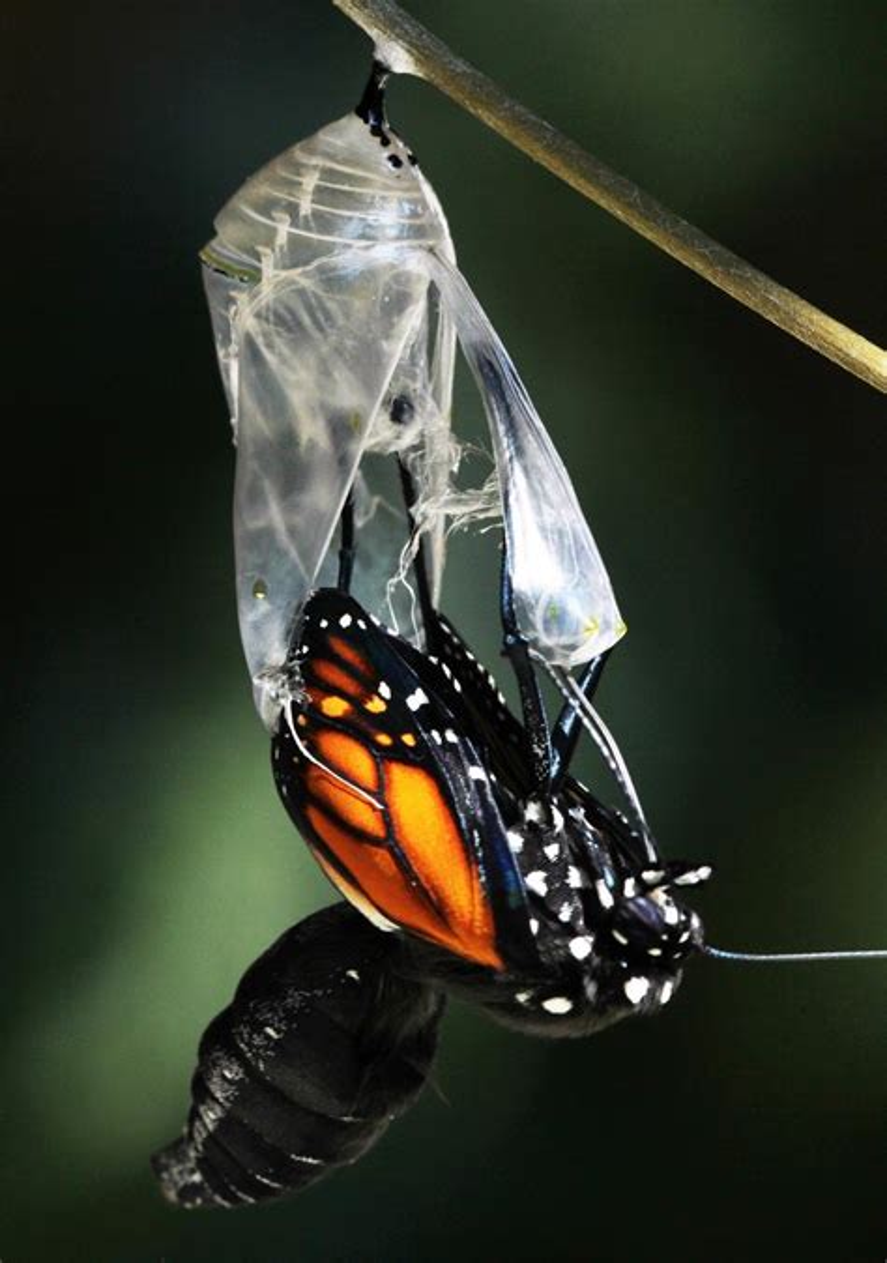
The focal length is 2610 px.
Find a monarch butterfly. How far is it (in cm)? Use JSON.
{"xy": [440, 899], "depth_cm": 11.6}
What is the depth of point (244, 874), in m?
0.17
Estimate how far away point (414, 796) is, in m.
0.12
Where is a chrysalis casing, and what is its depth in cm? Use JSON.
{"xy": [337, 384], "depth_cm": 12.1}
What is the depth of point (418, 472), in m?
0.13
